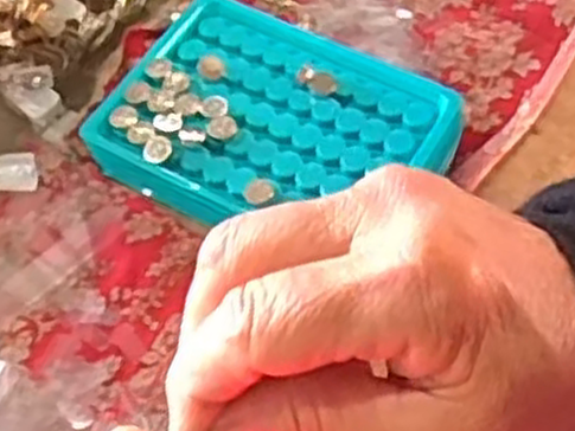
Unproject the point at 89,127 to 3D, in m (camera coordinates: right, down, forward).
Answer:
(-0.082, -0.037, 0.393)

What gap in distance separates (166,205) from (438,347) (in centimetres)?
20.6

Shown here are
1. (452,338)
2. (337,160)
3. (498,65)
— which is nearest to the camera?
(452,338)

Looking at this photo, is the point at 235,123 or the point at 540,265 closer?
the point at 540,265

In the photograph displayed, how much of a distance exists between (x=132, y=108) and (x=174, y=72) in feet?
0.082

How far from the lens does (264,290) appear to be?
0.230 m

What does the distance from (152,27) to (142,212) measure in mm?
98

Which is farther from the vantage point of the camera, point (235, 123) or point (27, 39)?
point (27, 39)

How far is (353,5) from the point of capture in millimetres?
457

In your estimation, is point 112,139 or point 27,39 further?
point 27,39

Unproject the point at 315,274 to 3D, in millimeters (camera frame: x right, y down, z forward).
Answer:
(7, 14, 226)

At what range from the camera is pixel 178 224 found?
1.308ft

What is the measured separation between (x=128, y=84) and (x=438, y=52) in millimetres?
147

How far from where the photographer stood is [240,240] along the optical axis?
0.800 feet

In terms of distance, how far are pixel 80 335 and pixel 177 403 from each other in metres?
0.147

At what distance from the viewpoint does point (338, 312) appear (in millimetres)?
220

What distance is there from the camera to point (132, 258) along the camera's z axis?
0.394 metres

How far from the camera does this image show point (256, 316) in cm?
22.6

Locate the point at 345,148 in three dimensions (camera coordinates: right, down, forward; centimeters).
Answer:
(2.4, -2.7, 38.3)

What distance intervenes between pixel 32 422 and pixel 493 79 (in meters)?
0.248

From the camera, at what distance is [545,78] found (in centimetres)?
42.8

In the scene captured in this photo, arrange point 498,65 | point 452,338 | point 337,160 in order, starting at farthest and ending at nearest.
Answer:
point 498,65
point 337,160
point 452,338

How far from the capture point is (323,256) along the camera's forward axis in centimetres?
23.6
